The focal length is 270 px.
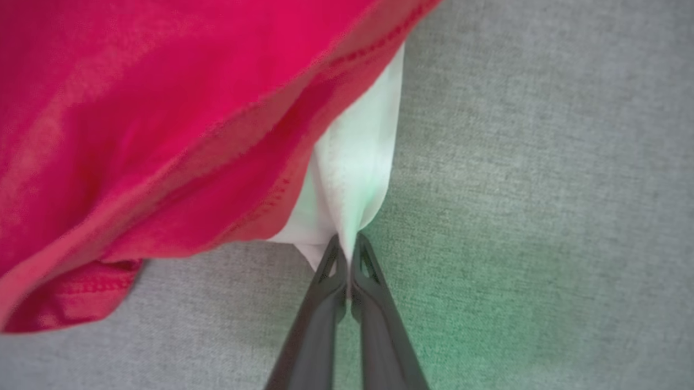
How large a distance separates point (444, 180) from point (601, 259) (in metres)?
0.076

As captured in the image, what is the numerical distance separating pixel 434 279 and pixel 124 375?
12.9 cm

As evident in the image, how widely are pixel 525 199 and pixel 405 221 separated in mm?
49

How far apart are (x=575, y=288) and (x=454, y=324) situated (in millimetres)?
53

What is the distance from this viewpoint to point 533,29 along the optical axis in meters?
0.106

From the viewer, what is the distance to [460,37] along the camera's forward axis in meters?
0.104

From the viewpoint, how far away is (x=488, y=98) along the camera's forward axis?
105mm

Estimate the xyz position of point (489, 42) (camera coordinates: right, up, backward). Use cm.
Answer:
(5.5, 5.9, -10.5)

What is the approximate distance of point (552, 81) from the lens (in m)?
0.107

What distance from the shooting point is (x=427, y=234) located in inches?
4.14

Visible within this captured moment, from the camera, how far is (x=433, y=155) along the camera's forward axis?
0.104 meters

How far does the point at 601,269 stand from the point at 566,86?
0.253ft

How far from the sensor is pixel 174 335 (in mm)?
108

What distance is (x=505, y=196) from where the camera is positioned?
0.106m

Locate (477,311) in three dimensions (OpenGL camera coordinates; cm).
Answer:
(5.2, -4.6, -10.8)

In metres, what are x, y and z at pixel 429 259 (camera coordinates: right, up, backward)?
(0.032, -0.025, -0.106)

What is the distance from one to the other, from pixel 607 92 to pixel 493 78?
5.2 centimetres

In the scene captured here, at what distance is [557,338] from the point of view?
0.110 metres
